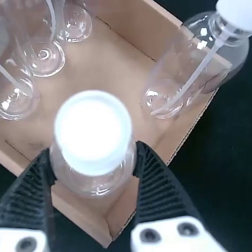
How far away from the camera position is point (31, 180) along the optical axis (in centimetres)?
10.0

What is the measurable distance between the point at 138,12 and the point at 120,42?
4.1 centimetres

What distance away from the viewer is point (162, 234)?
7.8 centimetres

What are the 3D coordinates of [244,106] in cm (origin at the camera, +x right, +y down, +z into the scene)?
(10.6, -1.8, 22.2)

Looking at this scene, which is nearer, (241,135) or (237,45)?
(237,45)

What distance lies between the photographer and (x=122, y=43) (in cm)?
21.7

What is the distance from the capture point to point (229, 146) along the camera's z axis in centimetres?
21.1

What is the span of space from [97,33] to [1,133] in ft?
0.39

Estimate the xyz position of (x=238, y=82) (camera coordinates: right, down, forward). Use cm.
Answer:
(10.2, -4.0, 22.7)

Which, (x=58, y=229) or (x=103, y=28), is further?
(x=103, y=28)

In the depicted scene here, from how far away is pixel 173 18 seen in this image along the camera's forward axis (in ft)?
0.57

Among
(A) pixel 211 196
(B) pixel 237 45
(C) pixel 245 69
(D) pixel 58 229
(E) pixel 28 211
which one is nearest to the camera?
(E) pixel 28 211

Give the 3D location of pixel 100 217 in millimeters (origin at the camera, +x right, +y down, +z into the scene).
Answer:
(-19, 67, 175)

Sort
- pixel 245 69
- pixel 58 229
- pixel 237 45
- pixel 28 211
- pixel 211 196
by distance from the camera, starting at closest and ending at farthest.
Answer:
pixel 28 211 → pixel 237 45 → pixel 58 229 → pixel 211 196 → pixel 245 69

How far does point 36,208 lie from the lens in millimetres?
89

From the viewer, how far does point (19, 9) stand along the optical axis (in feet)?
0.58

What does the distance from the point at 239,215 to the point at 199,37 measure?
0.15 meters

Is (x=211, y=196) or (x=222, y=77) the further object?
(x=211, y=196)

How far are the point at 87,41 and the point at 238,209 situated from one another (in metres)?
0.19

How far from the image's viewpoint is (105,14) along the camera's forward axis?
0.20 m

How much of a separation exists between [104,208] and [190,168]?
77mm

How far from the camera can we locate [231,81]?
8.88 inches

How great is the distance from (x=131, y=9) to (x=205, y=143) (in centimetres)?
12.4
